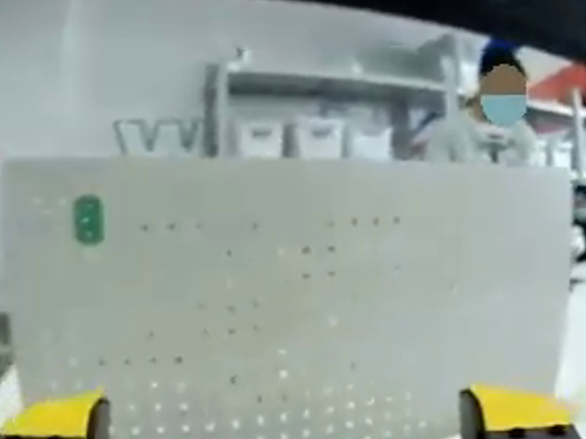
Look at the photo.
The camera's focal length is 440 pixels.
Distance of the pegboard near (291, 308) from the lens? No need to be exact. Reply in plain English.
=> From the lens, the pegboard near (291, 308) is about 0.4 metres away.
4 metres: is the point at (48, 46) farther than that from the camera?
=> Nope
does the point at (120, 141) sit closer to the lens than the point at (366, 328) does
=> Nope
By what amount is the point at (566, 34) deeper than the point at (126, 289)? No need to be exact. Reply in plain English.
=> How much farther the point at (566, 34) is than the point at (126, 289) from the camera: 2.9 metres.
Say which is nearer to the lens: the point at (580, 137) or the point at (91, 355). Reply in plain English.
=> Of the point at (580, 137) and the point at (91, 355), nearest the camera position is the point at (91, 355).
